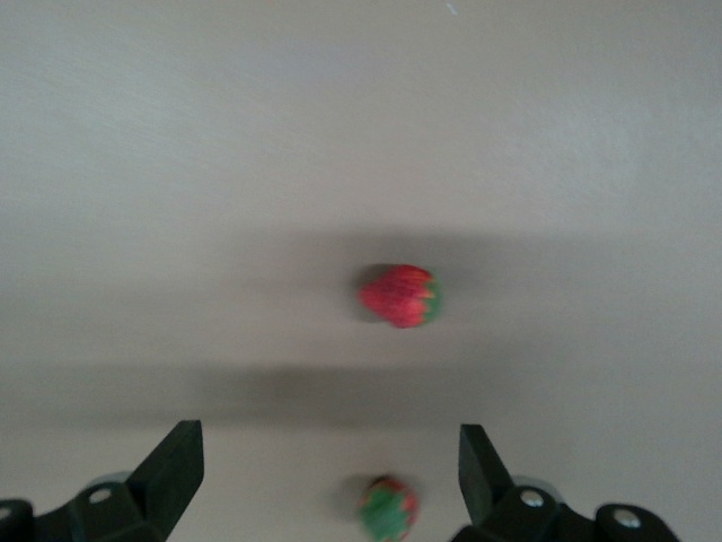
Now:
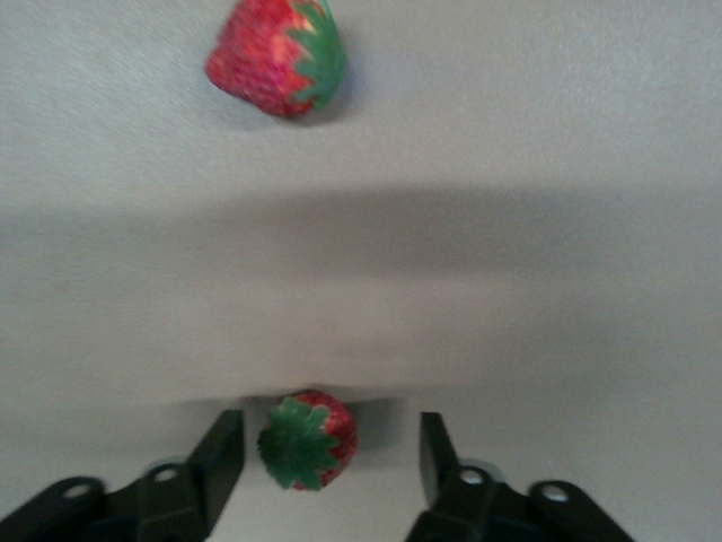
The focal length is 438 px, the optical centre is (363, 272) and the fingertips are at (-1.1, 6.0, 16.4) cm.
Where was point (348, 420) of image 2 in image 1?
[414, 500]
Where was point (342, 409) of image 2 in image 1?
[410, 493]
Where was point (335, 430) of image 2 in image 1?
[407, 507]
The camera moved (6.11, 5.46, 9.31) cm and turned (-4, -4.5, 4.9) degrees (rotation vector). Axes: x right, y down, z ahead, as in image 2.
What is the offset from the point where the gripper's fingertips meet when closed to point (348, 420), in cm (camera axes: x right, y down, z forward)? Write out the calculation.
In image 1: (414, 500)
Lens distortion: small
With the camera's turn undone = (414, 500) rotated by (4, 4.5, -4.9) degrees = (465, 459)
Disparity in x = 465 − 348 = 117 px
Pixels from centre = 465 − 363 = 102 px
Depth = (focal length × move right − pixels from centre × move ahead) ÷ disparity = (438 × 6.11 − 102 × 9.31) ÷ 117 = (2676.18 − 949.62) ÷ 117 = 1726.56 ÷ 117 = 14.8 cm
Right of the camera = (x − centre x) × depth ÷ focal length = (348 − 363) × 14.8 ÷ 438 = -0.5 cm
Down from the camera = (y − centre y) × depth ÷ focal length = (420 − 272) × 14.8 ÷ 438 = 5.0 cm
From the fingertips = (right, down, depth) − fingertips = (-0.5, 5.0, 14.8) − (-1.1, 6.0, 16.4) = (0.6, -1.0, -1.6) cm
Between the fingers? maybe
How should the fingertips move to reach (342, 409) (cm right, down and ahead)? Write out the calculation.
In image 1: (410, 493)
Lens distortion: small
With the camera's turn undone = (410, 493) rotated by (4, 4.5, -4.9) degrees = (460, 452)
Disparity in x = 460 − 342 = 118 px
Pixels from centre = 460 − 363 = 97 px
Depth = (focal length × move right − pixels from centre × move ahead) ÷ disparity = (438 × 6.11 − 97 × 9.31) ÷ 118 = (2676.18 − 903.07) ÷ 118 = 1773.11 ÷ 118 = 15.0 cm
Right of the camera = (x − centre x) × depth ÷ focal length = (342 − 363) × 15.0 ÷ 438 = -0.7 cm
Down from the camera = (y − centre y) × depth ÷ focal length = (409 − 272) × 15.0 ÷ 438 = 4.7 cm
From the fingertips = (right, down, depth) − fingertips = (-0.7, 4.7, 15.0) − (-1.1, 6.0, 16.4) = (0.4, -1.3, -1.4) cm
Between the fingers? maybe
